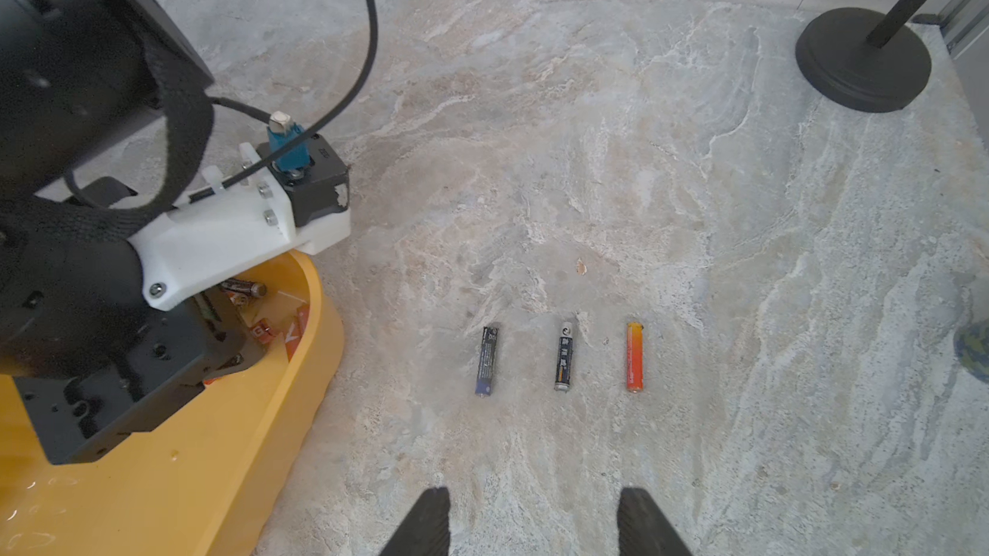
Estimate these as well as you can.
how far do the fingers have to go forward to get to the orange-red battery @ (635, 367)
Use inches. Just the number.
5.8
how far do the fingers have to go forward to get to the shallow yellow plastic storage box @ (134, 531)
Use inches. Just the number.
3.1
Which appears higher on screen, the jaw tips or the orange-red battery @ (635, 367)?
the orange-red battery @ (635, 367)
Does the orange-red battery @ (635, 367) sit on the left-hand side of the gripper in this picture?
nope
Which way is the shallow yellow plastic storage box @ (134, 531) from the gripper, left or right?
left
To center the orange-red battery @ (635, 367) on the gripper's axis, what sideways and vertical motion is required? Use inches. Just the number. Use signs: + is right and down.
[2.6, 3.2]
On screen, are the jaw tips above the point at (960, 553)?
yep
